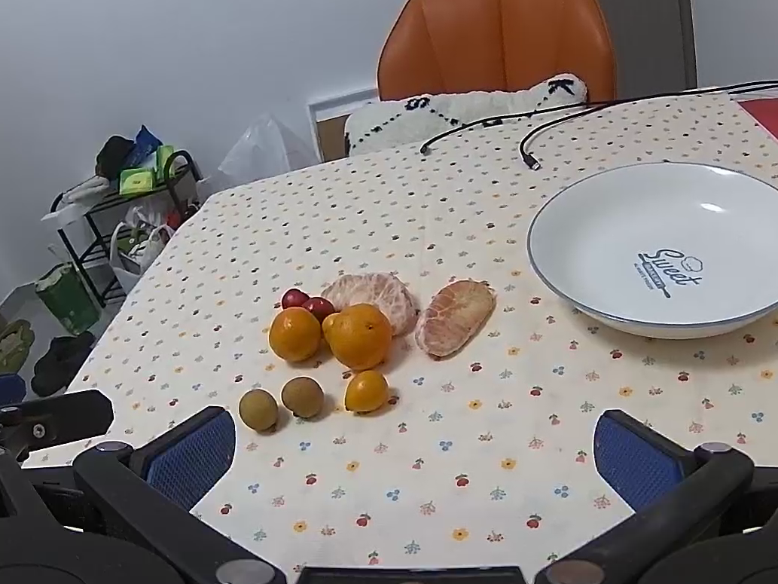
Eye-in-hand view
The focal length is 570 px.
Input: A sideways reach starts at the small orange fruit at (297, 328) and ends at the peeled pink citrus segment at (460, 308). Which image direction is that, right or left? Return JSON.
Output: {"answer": "right"}
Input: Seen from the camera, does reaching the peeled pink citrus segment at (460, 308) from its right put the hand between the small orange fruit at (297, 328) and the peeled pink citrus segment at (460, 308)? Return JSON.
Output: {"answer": "no"}
